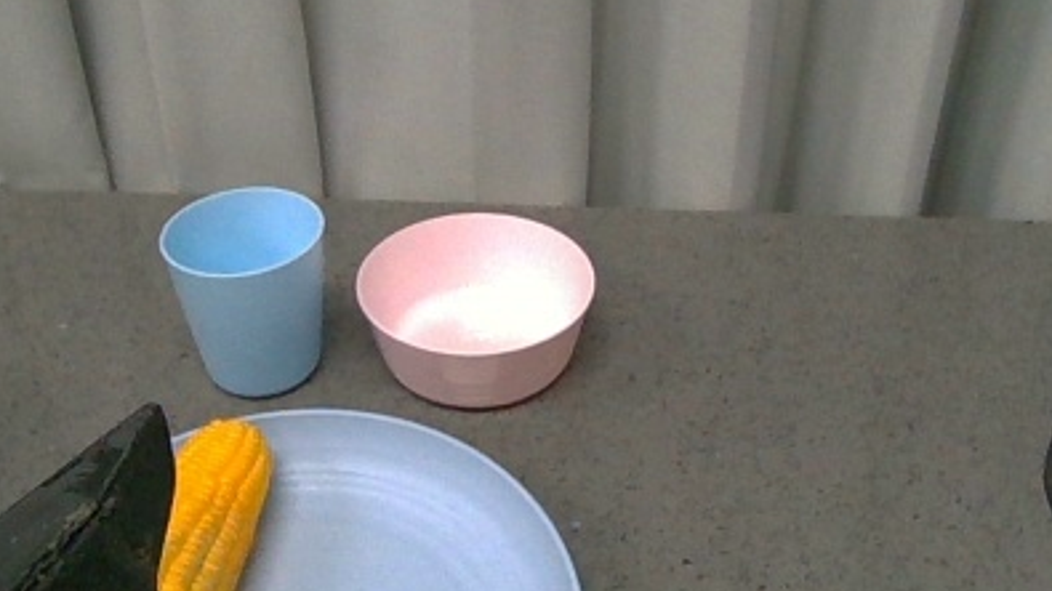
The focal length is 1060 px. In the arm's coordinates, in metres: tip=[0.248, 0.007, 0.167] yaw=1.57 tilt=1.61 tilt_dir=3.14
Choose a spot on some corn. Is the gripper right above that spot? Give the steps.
Corn: pixel (225, 459)
Spot straight below the gripper: below the image
Offset right in the image ~ -0.128 m
Offset up in the image ~ 0.255 m
Image right, in the arm's axes = (cos(yaw), sin(yaw)) = (cos(1.57), sin(1.57)) = (0.001, 1.000)
Image up, in the arm's axes = (-sin(yaw), cos(yaw)) = (-1.000, 0.001)
Move = offset right * image right + offset up * image up = -0.128 * (0.001, 1.000) + 0.255 * (-1.000, 0.001) = (-0.255, -0.128) m
New position = tip + move = (0.248, 0.007) + (-0.255, -0.128) = (-0.007, -0.121) m
Length of the move = sqrt((-0.255)**2 + (-0.128)**2) = 0.285 m
Lined up (within 0.02 m)? 0.285 >= 0.02, so no
